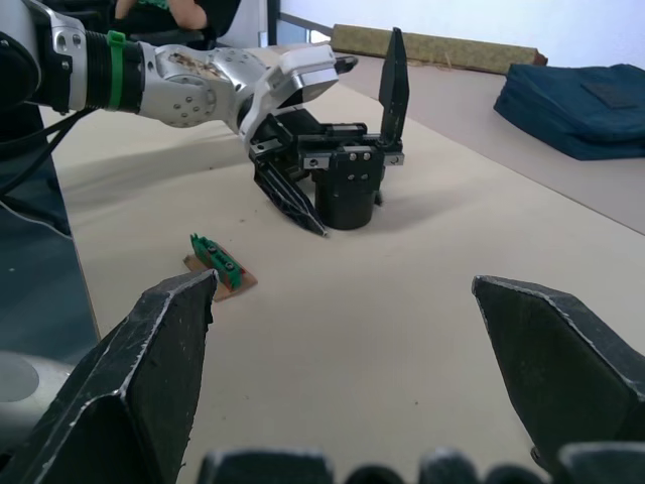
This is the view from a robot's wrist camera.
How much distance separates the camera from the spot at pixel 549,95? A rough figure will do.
It's roughly 0.47 m from the lens.
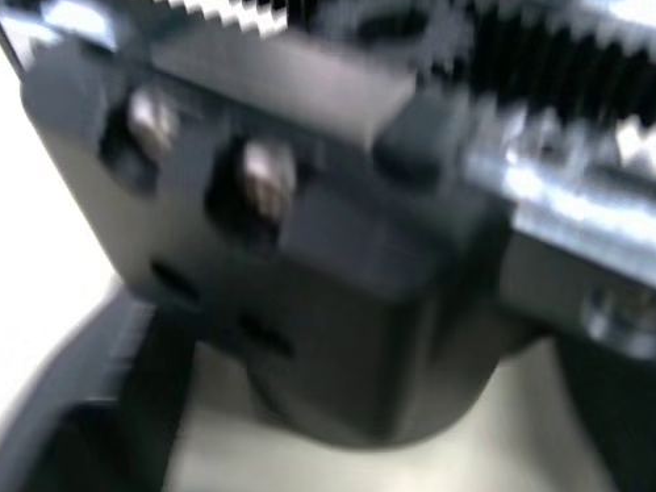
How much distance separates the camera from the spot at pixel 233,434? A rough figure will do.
It's roughly 0.09 m from the lens.
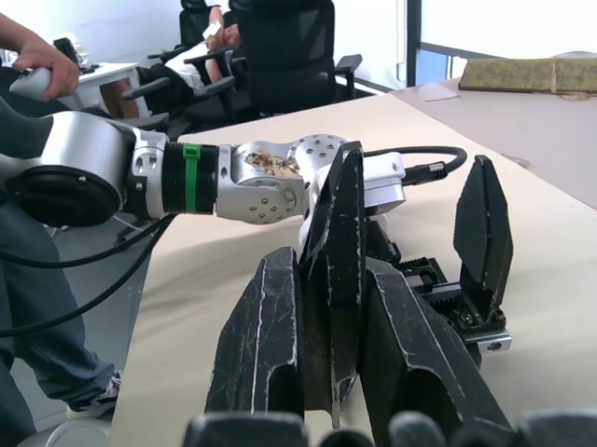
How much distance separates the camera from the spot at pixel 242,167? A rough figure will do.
It's roughly 0.27 m from the lens.
